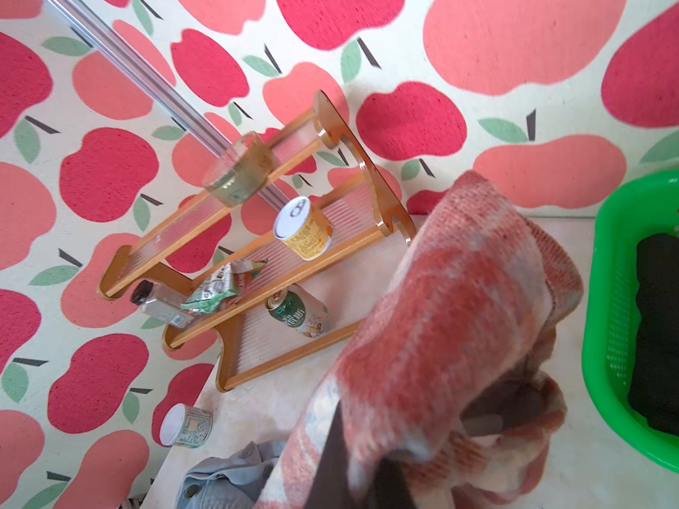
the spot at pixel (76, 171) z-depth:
61.6 cm
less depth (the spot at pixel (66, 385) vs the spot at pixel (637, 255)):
the spot at pixel (637, 255)
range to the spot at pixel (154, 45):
59.7 cm
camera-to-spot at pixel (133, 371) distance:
71.9 cm
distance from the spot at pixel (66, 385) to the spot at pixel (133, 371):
11.0 cm
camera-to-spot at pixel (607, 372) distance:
27.2 cm
